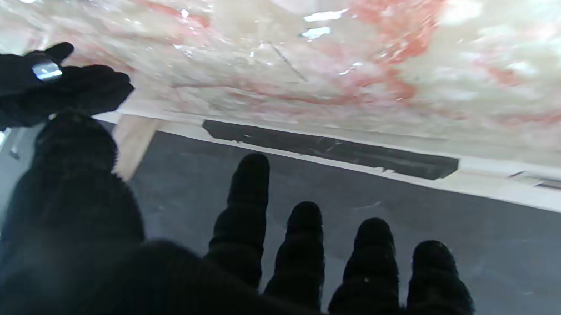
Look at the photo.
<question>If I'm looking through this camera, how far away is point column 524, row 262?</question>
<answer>Approximately 43.2 cm</answer>
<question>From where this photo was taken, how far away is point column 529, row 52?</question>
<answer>Approximately 24.1 cm</answer>
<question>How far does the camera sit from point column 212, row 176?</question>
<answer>Approximately 70.2 cm</answer>
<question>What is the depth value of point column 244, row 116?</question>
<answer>Approximately 60.8 cm</answer>
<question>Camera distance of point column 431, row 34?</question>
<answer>Approximately 24.8 cm</answer>
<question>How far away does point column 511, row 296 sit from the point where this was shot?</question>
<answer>Approximately 42.5 cm</answer>
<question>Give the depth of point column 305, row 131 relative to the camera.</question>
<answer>Approximately 60.9 cm</answer>
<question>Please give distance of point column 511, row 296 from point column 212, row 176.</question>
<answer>Approximately 57.3 cm</answer>
